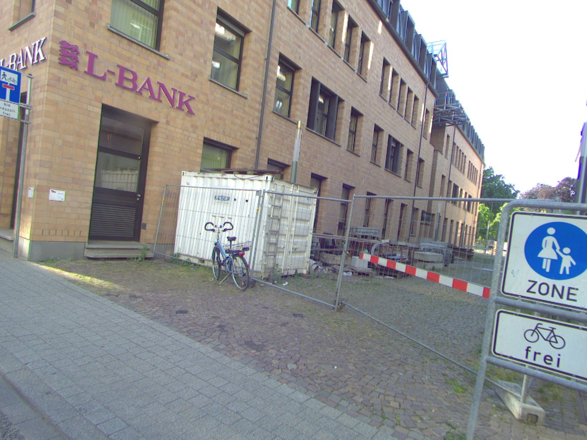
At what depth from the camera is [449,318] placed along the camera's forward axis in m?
6.84

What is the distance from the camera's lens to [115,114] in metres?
9.09

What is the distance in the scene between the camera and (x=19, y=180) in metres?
8.10

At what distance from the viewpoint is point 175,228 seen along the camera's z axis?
10245 millimetres

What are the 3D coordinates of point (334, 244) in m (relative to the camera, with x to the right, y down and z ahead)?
(1.66, 0.96, 14.47)

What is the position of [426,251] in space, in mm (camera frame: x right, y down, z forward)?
(6342, 1460, 17154)

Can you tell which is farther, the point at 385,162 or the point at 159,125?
the point at 385,162

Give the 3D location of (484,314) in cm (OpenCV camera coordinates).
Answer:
(405, 192, 763)

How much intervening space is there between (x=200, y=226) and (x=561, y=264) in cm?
807

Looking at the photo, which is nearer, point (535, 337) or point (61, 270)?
point (535, 337)

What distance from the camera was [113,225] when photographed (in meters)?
9.30

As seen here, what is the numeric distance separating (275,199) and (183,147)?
3620 mm

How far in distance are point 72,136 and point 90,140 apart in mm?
373

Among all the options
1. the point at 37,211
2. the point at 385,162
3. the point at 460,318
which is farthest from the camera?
the point at 385,162

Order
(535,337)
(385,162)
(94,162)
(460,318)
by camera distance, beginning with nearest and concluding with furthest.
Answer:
(535,337)
(460,318)
(94,162)
(385,162)

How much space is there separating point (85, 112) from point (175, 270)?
156 inches

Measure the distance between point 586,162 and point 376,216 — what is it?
589 inches

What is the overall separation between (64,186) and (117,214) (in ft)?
5.06

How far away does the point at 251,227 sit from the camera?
27.8ft

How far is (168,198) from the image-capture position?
10.0 meters

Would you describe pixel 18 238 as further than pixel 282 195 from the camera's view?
Yes

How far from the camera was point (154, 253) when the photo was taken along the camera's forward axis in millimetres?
9628

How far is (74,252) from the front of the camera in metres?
8.24
